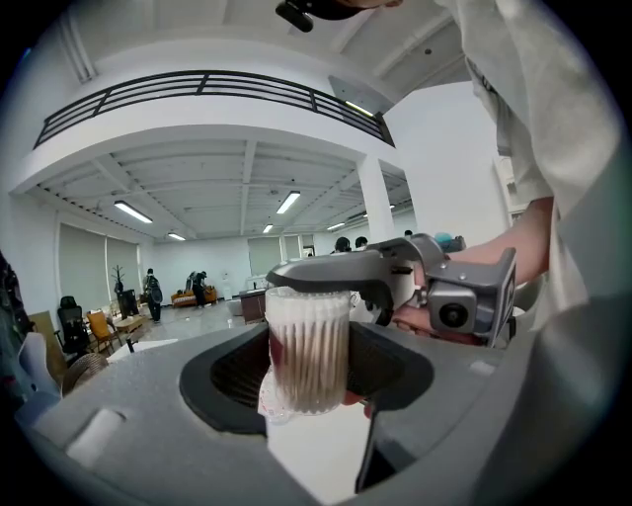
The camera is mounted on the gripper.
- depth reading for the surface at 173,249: 14.0 feet
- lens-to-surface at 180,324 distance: 9.7 feet
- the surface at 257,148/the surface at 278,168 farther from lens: the surface at 278,168
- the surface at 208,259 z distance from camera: 15.8 feet
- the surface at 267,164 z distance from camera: 7.1 feet
